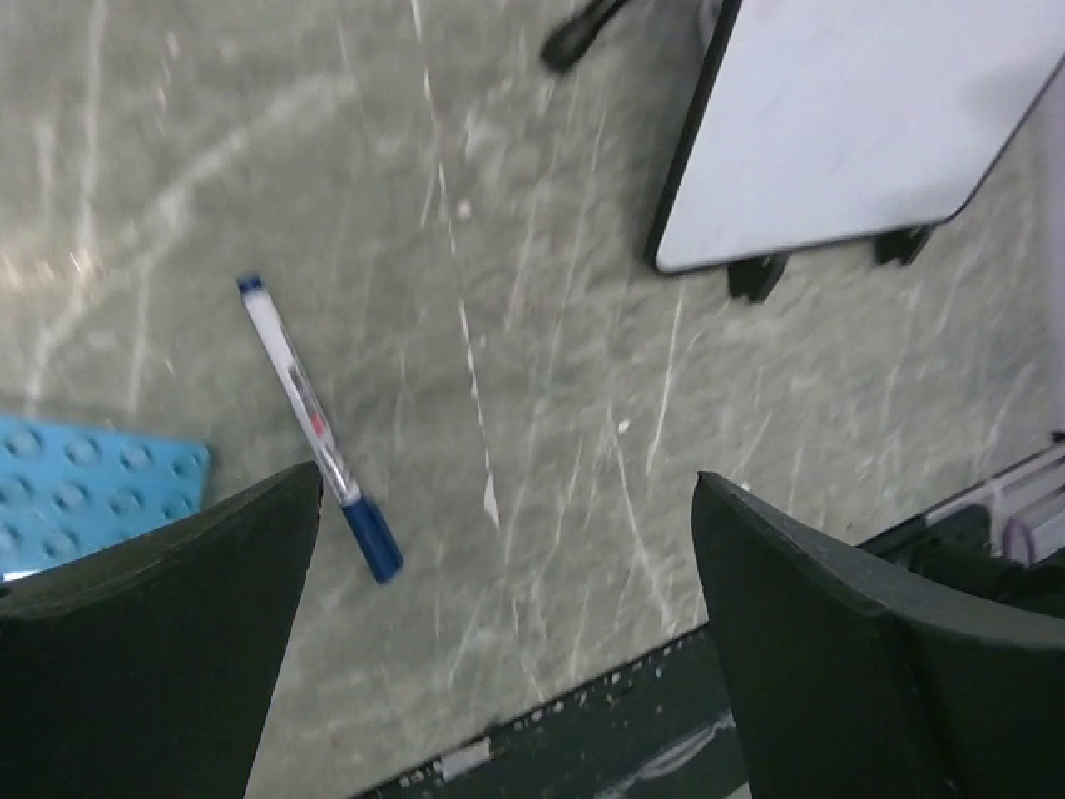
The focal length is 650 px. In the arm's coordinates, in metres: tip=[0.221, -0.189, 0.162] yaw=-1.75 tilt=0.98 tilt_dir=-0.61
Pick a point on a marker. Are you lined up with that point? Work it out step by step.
Marker: pixel (363, 516)
Spot straight below the gripper: (335, 435)
Offset right in the image ≈ 0.010 m
Offset up in the image ≈ -0.035 m
Image right, in the arm's axes = (cos(yaw), sin(yaw)) = (cos(-1.75), sin(-1.75)) = (-0.178, -0.984)
Image up, in the arm's axes = (-sin(yaw), cos(yaw)) = (0.984, -0.178)
Move = offset right × image right + offset up × image up = 0.010 × (-0.178, -0.984) + (-0.035) × (0.984, -0.178) = (-0.036, -0.004) m
Goal = tip + move = (0.221, -0.189) + (-0.036, -0.004) = (0.185, -0.193) m
Length of the move = √((-0.036)² + (-0.004)²) = 0.036 m
Lined up (within 0.02 m)? 0.036 ≥ 0.02, so no
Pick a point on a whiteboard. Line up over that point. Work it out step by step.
Whiteboard: pixel (856, 117)
Spot straight below the gripper: (335, 435)
Offset right in the image ≈ 0.243 m
Offset up in the image ≈ 0.163 m
Image right, in the arm's axes = (cos(yaw), sin(yaw)) = (cos(-1.75), sin(-1.75)) = (-0.178, -0.984)
Image up, in the arm's axes = (-sin(yaw), cos(yaw)) = (0.984, -0.178)
Move = offset right × image right + offset up × image up = 0.243 × (-0.178, -0.984) + 0.163 × (0.984, -0.178) = (0.117, -0.268) m
Goal = tip + move = (0.221, -0.189) + (0.117, -0.268) = (0.338, -0.457) m
Length of the move = √(0.117² + (-0.268)²) = 0.292 m
Lined up to begin with (within 0.02 m)? 0.292 ≥ 0.02, so no
